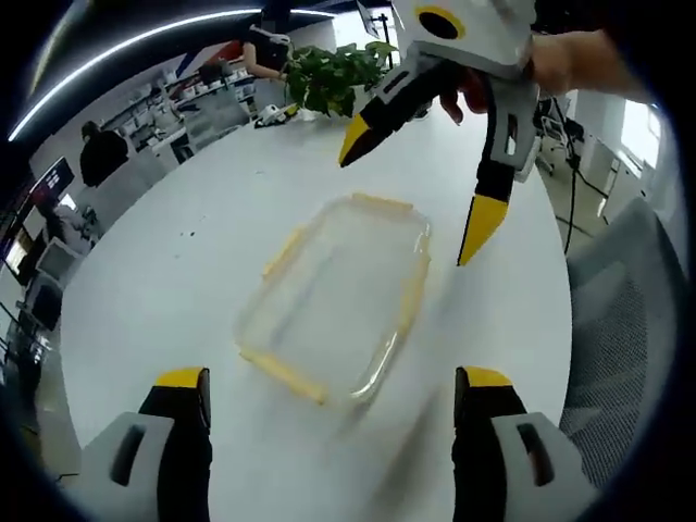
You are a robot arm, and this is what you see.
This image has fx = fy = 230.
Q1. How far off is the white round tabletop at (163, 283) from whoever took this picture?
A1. 11.4 inches.

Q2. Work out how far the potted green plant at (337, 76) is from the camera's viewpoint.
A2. 18.3 inches.

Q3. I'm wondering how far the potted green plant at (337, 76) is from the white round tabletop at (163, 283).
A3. 24.4 inches.

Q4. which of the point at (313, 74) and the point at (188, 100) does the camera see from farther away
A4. The point at (188, 100).

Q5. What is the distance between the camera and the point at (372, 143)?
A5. 6.9 inches.

